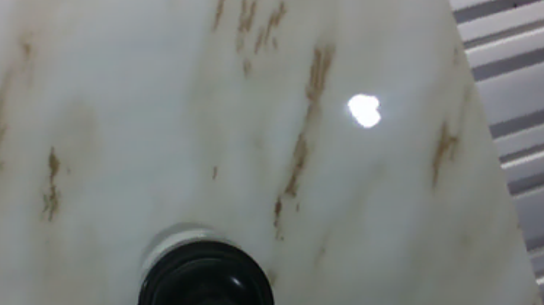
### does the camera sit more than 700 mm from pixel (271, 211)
no

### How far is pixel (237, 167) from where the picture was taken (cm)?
42.4 cm

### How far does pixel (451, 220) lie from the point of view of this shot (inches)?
17.7 in

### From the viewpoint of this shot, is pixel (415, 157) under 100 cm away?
yes

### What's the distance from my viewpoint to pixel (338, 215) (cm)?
43.6 cm

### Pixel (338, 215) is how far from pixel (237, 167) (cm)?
7.3 cm

